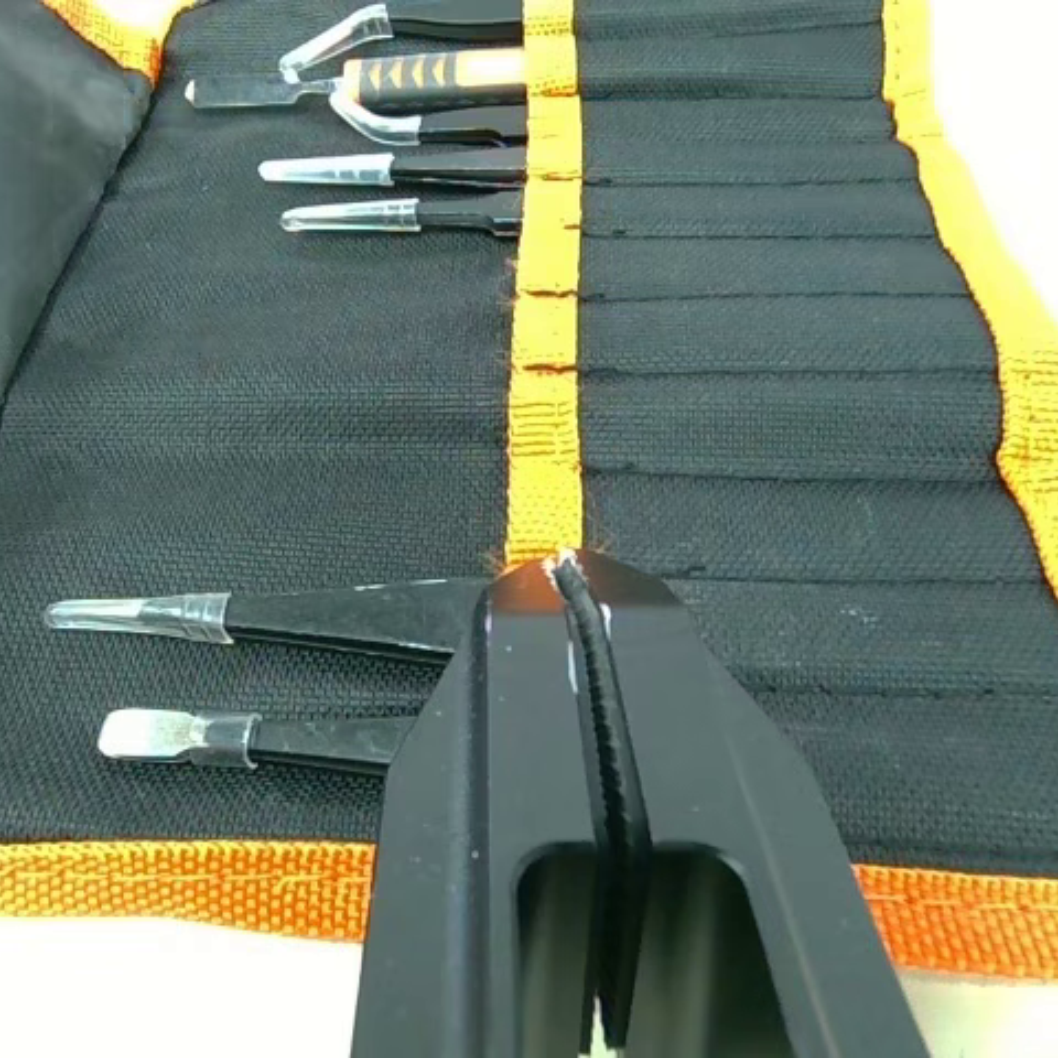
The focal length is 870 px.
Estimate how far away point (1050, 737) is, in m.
0.098
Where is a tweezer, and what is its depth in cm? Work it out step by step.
Pixel: (492, 214)
Endpoints: (283, 214), (521, 214)
Apparent size = 521 - 283 = 238 px
Actual size ≈ 4.5 cm
Distance from the camera = focal length * actual size / apparent size = 870 * 4.5 / 238 = 16.4 cm
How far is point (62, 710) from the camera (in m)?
0.112
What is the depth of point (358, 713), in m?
0.107
